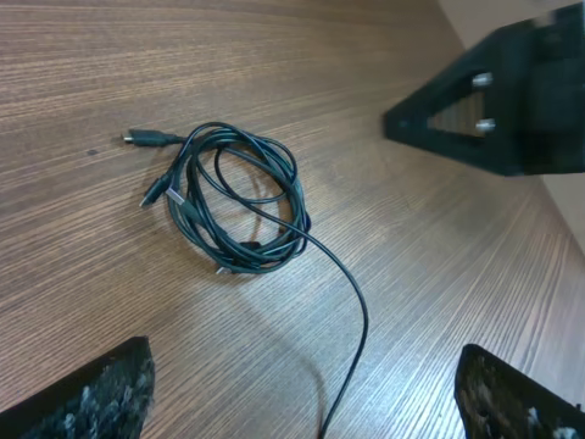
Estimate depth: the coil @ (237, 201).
32.1 centimeters
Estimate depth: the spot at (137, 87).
30.4 centimeters
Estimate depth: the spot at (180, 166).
29.2 centimeters
